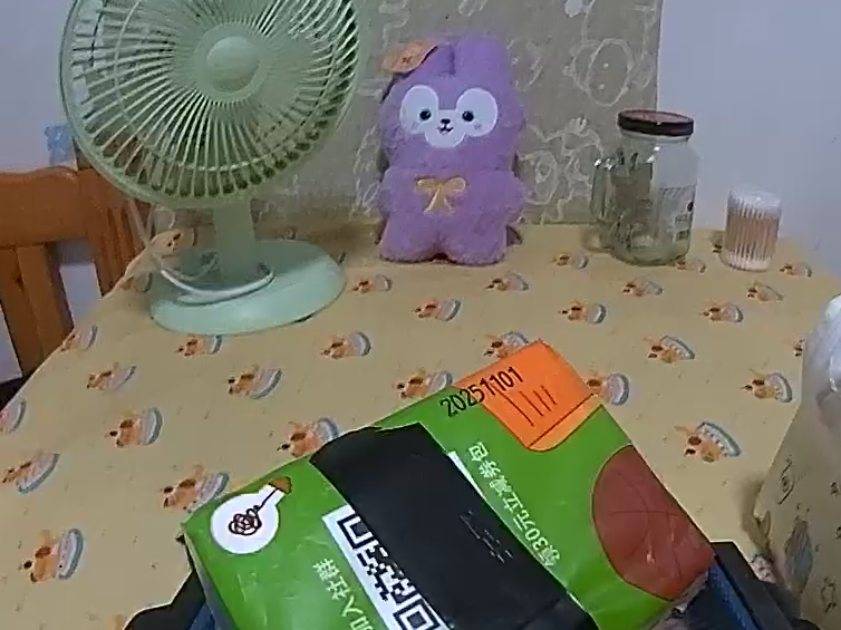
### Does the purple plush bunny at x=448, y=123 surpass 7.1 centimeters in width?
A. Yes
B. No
A. Yes

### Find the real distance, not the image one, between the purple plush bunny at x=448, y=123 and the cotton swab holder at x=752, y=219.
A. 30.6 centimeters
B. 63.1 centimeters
A. 30.6 centimeters

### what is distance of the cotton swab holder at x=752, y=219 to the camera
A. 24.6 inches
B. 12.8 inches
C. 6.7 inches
A. 24.6 inches

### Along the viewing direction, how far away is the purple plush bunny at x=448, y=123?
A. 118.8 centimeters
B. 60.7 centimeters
B. 60.7 centimeters

